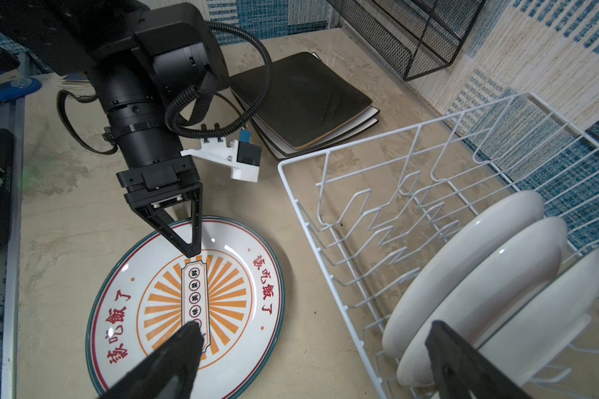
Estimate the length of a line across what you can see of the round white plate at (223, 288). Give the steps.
True size ≈ 19.7 cm
Opposite edges: (99, 291), (279, 332)
Size in pixels = √((279 - 99)² + (332 - 291)²) = 185 px
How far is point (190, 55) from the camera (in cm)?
20.6
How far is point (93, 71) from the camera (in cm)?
20.4
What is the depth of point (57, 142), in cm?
37.0
